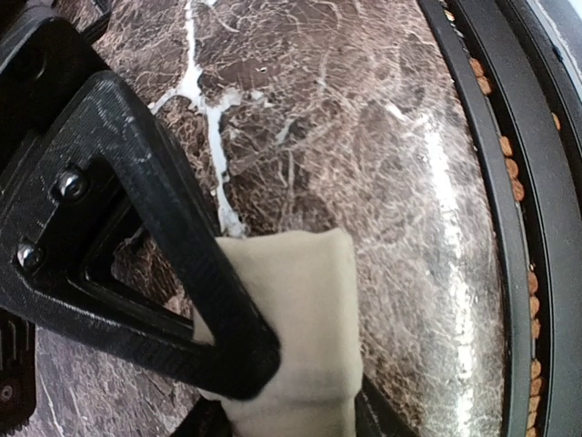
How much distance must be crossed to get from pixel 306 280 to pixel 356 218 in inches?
1.74

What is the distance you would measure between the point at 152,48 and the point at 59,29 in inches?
5.00

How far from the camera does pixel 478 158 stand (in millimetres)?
94

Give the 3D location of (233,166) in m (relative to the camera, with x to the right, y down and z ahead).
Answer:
(-0.020, -0.021, 0.120)

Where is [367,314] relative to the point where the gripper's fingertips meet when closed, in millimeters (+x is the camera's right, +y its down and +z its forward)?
(26, -23, 5)

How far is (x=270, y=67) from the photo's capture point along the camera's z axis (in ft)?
0.404

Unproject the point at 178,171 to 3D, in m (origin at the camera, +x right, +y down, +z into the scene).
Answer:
(-0.022, -0.010, 0.064)

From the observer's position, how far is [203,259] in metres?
0.062

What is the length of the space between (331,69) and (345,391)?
0.113m

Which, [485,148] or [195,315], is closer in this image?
[195,315]

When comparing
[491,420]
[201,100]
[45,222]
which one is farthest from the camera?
[201,100]

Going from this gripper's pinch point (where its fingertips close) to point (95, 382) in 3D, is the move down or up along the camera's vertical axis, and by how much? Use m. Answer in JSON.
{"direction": "down", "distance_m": 0.030}

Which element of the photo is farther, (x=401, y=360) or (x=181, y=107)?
(x=181, y=107)

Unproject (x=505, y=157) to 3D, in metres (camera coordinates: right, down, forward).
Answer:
(0.081, -0.022, 0.092)

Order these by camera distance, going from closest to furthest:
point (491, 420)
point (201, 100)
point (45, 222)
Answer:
point (45, 222), point (491, 420), point (201, 100)

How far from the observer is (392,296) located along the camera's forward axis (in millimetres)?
96

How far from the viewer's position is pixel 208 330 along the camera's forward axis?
0.213ft

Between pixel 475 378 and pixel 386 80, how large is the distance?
11.3cm

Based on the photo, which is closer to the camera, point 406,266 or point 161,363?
point 161,363

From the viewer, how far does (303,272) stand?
6.7cm

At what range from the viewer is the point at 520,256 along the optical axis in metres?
0.085

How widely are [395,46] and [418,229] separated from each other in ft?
0.247

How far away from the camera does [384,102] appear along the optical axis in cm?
10.7

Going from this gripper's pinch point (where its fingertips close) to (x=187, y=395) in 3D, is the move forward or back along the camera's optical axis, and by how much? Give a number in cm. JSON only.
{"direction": "forward", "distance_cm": 1.8}

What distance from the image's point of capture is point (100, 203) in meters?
0.070

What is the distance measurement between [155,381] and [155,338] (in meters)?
0.075

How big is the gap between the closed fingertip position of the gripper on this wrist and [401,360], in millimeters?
38
